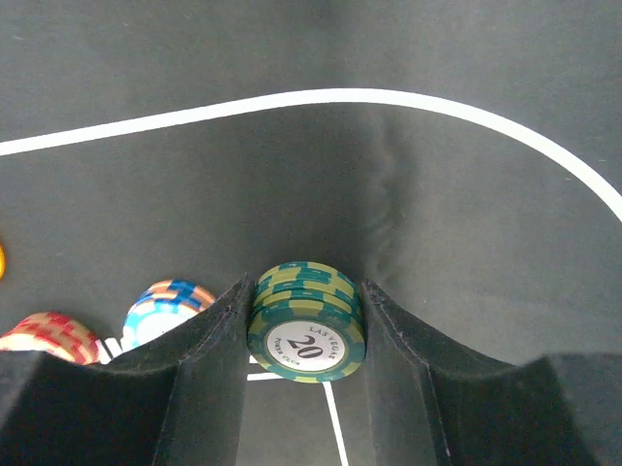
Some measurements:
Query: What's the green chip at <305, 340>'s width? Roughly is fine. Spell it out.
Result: Four centimetres
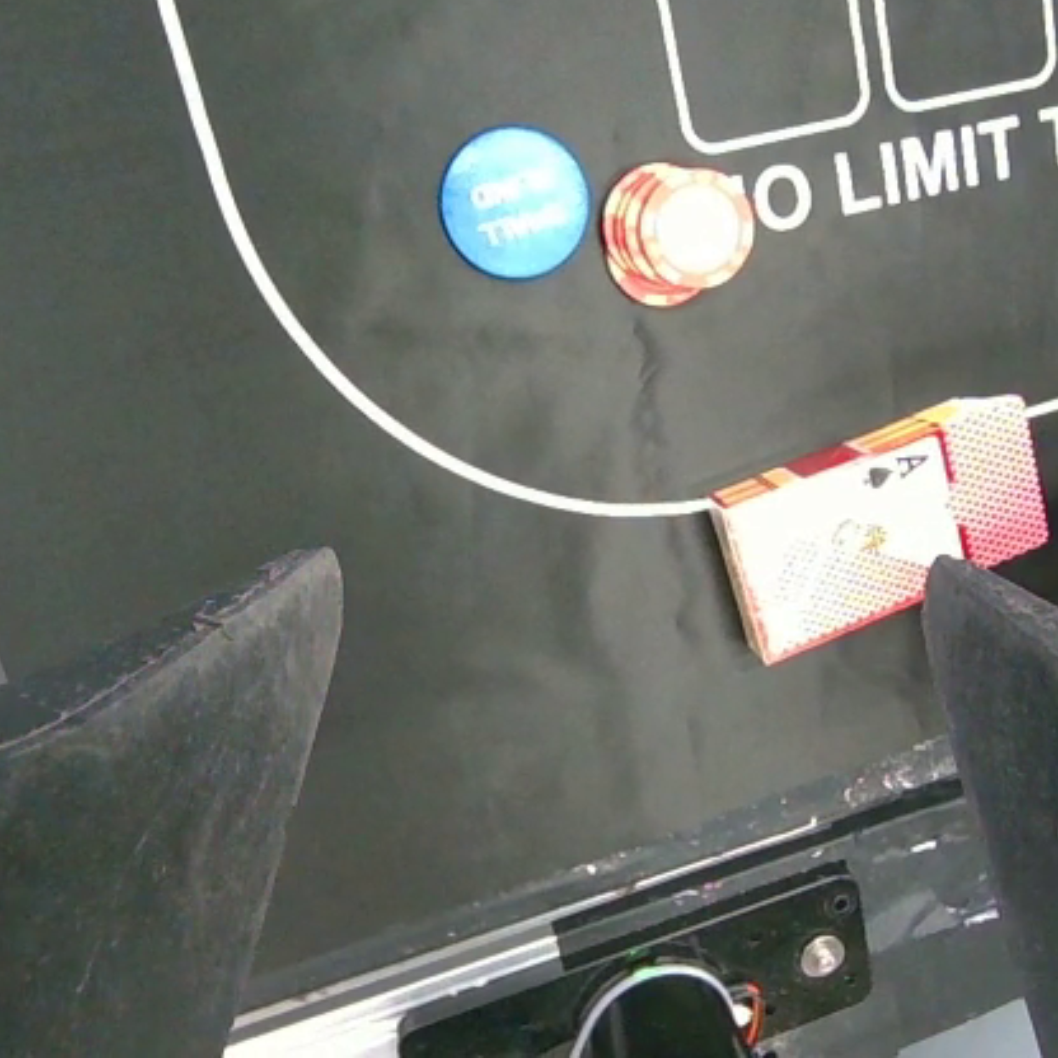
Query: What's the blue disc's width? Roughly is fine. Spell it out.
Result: Five centimetres
